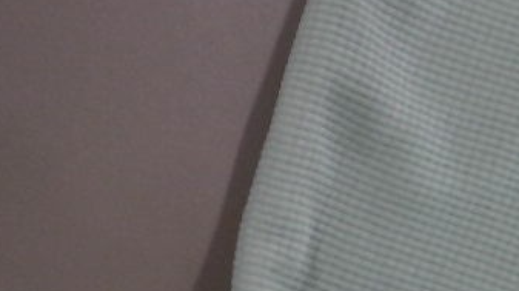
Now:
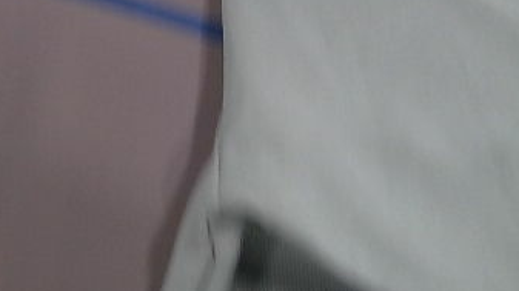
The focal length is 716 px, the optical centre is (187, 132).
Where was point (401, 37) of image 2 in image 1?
out of view
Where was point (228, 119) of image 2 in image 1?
out of view
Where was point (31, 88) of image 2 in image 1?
out of view
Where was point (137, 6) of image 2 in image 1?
out of view
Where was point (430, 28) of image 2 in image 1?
out of view
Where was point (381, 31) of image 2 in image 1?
out of view
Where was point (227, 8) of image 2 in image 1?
out of view
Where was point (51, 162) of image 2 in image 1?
out of view
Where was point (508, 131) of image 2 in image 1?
out of view
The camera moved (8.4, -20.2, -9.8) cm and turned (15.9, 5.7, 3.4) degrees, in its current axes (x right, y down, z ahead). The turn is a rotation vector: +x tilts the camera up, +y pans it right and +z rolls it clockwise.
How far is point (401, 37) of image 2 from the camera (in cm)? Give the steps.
Match in image 1: out of view, so can't triangulate
Estimated depth ≈ 36.2 cm
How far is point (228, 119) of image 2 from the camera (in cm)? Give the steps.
Match in image 1: out of view, so can't triangulate
Estimated depth ≈ 33.9 cm
